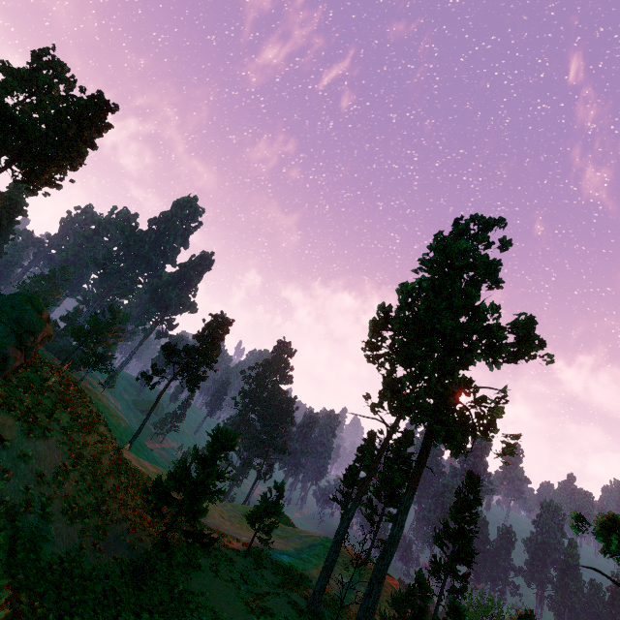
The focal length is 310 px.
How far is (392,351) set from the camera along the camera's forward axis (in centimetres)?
2917

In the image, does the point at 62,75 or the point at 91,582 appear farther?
the point at 62,75

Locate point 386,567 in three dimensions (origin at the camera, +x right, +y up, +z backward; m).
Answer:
(5.81, -19.67, -23.70)

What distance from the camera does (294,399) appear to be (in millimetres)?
79812

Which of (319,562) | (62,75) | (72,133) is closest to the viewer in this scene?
(319,562)

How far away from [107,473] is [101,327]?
47.1m

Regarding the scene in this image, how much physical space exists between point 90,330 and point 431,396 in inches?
2311

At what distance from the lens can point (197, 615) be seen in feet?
54.5

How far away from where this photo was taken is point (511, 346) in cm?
2780

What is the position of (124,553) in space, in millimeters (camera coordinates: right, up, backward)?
(-10351, -13594, -17297)

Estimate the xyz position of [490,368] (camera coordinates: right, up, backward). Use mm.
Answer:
(17320, -5619, -29719)

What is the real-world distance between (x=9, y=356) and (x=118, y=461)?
10.6m

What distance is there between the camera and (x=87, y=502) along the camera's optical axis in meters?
17.0

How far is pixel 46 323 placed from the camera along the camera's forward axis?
17.0m

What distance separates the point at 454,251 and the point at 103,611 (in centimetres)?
3570

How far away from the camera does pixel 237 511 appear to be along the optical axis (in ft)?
156

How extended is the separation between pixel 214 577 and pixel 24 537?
41.3 feet

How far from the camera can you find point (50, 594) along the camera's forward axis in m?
10.9

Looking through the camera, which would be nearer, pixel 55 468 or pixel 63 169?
pixel 55 468

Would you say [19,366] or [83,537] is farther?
[19,366]

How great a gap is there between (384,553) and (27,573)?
75.3 ft

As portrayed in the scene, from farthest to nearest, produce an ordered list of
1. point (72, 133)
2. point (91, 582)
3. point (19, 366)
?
1. point (72, 133)
2. point (19, 366)
3. point (91, 582)

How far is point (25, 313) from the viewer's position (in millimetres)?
15680
